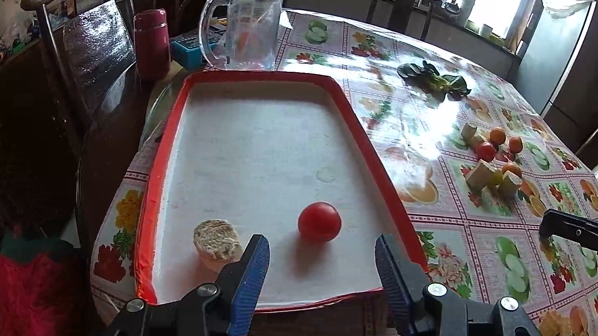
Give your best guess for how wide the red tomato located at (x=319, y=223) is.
around 3.3 cm

